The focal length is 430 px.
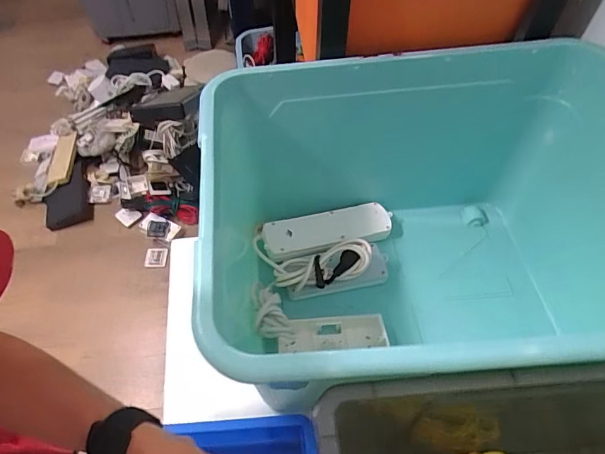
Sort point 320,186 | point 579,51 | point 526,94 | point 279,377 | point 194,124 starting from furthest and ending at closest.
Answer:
point 194,124 → point 320,186 → point 526,94 → point 579,51 → point 279,377

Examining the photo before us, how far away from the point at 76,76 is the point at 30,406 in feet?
7.407

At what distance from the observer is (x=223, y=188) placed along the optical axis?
0.781 metres

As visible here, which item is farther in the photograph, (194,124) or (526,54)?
(194,124)

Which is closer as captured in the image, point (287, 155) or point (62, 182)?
point (287, 155)

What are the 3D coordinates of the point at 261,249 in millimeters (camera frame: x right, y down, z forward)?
(-75, 40, 770)

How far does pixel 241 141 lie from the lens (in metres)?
0.713

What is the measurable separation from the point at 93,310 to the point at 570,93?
5.290 ft

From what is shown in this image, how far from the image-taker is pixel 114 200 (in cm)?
181.5

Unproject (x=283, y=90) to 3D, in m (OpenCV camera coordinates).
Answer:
(-0.029, -0.204, 0.637)

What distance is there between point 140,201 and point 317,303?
1241 millimetres

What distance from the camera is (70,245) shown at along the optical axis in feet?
5.780

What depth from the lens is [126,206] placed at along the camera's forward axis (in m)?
1.773

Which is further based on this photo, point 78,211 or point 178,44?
point 178,44

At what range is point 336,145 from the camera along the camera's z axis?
0.757 m

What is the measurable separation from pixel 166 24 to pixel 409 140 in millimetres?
2274

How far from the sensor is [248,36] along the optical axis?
5.878 feet

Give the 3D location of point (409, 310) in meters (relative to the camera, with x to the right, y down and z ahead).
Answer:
(0.188, 0.147, 0.772)

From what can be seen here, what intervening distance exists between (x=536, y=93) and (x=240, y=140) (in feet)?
1.542

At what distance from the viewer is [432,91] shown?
2.248 ft

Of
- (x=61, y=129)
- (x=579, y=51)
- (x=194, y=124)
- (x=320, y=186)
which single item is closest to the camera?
(x=579, y=51)

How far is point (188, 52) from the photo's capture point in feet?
8.340

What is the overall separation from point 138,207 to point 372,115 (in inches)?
52.39
